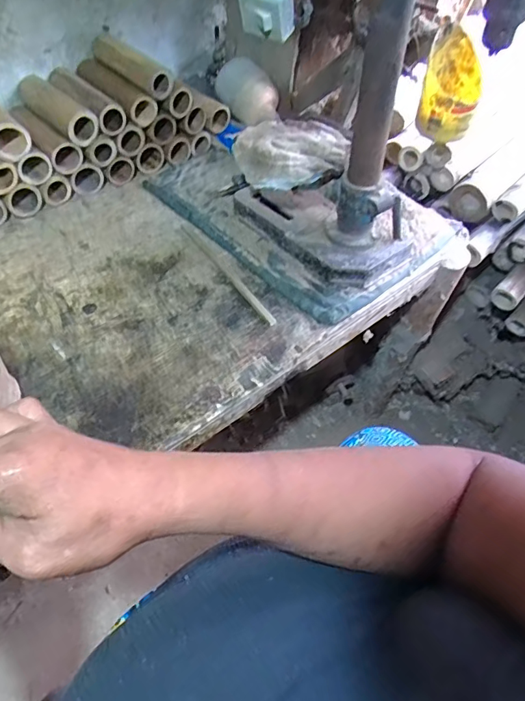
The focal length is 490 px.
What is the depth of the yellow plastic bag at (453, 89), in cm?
77.9
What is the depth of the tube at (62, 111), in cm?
82.5
